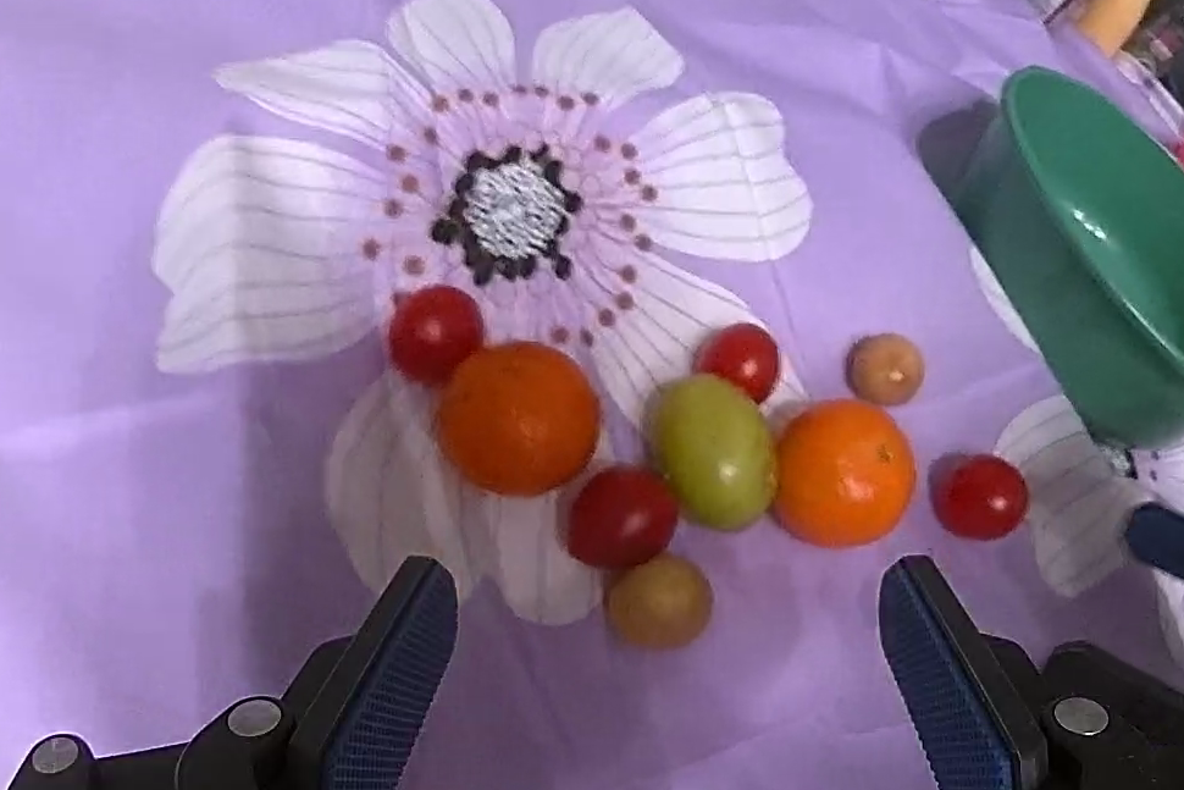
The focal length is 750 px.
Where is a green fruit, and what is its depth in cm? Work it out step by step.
Location: (714, 452)
Opposite edges: (676, 381), (755, 520)
Apparent span = sqrt((755 - 676)^2 + (520 - 381)^2) = 160 px
Real span ≈ 4.5 cm
Distance from the camera = focal length * real span / apparent span = 750 * 4.5 / 160 = 21.1 cm
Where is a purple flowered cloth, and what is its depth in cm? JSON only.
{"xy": [71, 120], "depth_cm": 18.8}
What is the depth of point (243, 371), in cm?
15.9
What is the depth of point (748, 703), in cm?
19.0
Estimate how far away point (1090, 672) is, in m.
0.128
